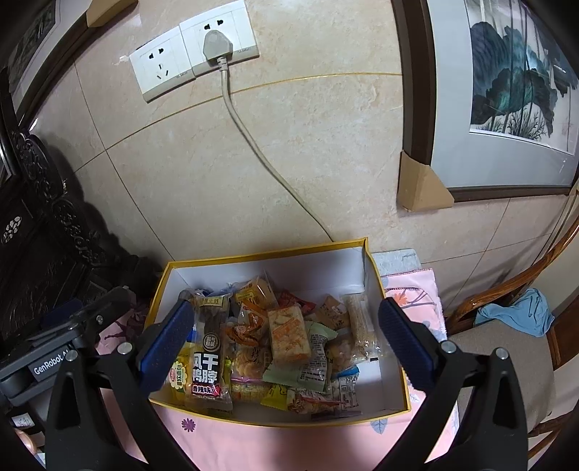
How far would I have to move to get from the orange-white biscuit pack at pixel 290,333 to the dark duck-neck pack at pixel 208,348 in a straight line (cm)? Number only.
10.6
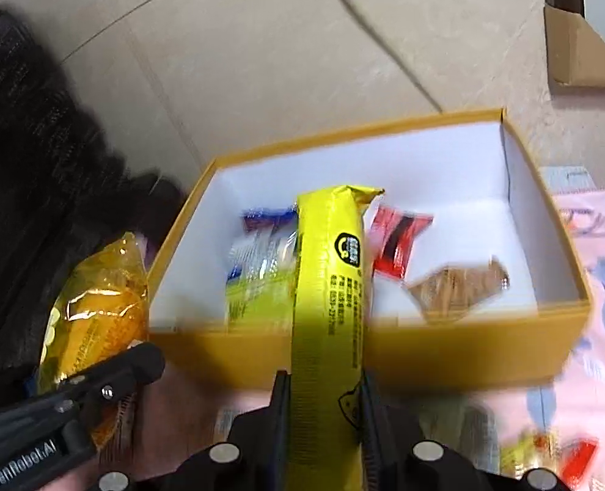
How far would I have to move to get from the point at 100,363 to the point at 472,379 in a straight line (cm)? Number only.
23.0
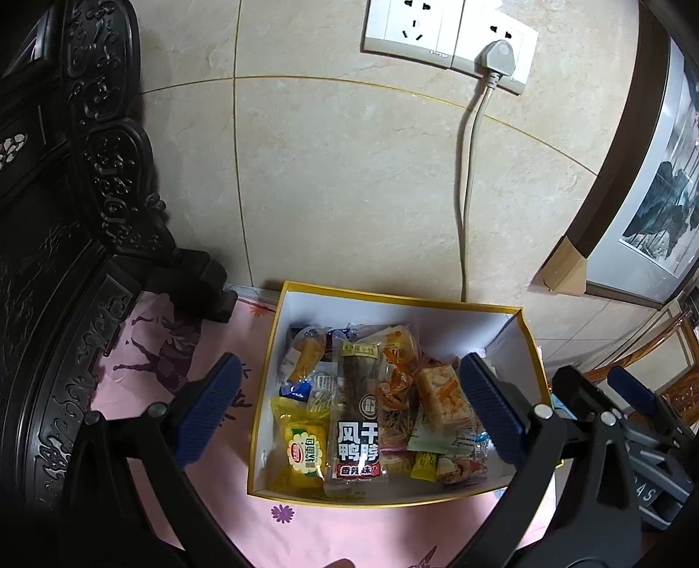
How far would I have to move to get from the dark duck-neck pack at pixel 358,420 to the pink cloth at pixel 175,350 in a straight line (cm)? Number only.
28.7
